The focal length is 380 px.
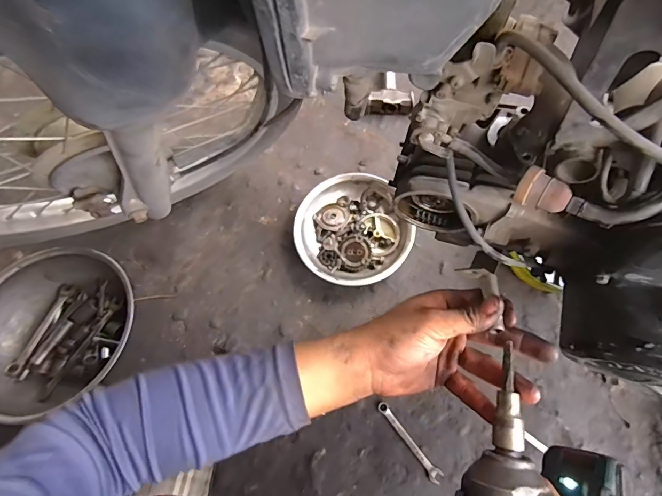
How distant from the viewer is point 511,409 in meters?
0.263

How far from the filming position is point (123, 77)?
208mm

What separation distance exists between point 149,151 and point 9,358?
55.1 cm

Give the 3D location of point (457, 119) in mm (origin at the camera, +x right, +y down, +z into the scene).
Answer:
(101, -101, 290)

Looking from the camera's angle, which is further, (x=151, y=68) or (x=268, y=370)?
(x=268, y=370)

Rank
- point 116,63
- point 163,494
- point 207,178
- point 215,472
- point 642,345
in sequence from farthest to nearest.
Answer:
point 207,178 > point 215,472 > point 163,494 > point 642,345 > point 116,63

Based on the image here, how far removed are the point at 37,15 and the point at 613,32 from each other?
0.852ft

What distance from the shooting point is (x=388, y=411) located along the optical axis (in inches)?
23.40

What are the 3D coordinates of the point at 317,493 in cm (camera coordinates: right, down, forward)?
(-1.8, 37.3, 57.6)

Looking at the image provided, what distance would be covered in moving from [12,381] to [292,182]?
55.6cm

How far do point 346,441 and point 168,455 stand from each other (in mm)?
363

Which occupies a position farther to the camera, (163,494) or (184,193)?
(184,193)

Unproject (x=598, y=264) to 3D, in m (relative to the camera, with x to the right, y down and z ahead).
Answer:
(0.229, 0.014, 0.305)

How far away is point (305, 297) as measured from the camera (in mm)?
679

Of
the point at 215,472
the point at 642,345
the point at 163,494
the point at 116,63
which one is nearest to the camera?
the point at 116,63

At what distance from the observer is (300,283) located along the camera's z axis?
68.7 centimetres

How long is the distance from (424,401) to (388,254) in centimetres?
25.4

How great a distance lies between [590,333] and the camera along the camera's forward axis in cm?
30.6

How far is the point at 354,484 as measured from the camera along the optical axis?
1.880 ft

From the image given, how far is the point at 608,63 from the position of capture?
0.193 meters

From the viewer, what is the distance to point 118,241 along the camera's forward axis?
2.408ft

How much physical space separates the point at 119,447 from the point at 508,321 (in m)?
0.309

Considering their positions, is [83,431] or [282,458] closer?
[83,431]
